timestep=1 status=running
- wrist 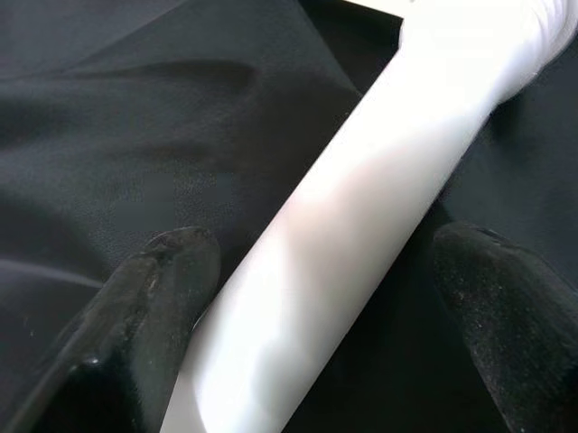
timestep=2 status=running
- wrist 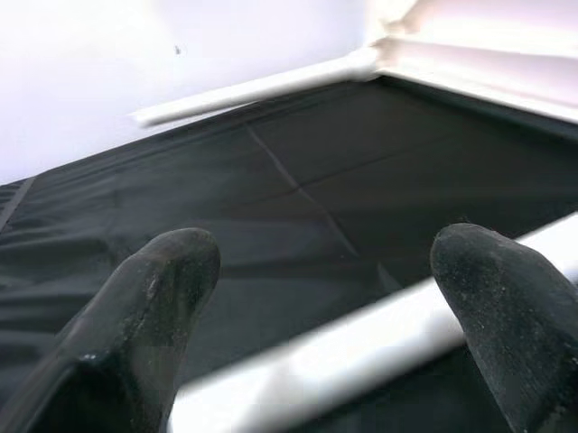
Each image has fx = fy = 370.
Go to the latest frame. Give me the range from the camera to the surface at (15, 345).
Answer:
~258 mm
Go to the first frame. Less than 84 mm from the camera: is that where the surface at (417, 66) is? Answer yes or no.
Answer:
No
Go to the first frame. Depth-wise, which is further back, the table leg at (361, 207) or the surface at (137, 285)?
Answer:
The table leg at (361, 207)
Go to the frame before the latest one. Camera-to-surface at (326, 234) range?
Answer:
~94 mm
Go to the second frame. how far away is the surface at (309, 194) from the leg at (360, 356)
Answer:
~194 mm
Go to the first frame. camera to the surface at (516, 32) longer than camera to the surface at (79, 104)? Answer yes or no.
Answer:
No
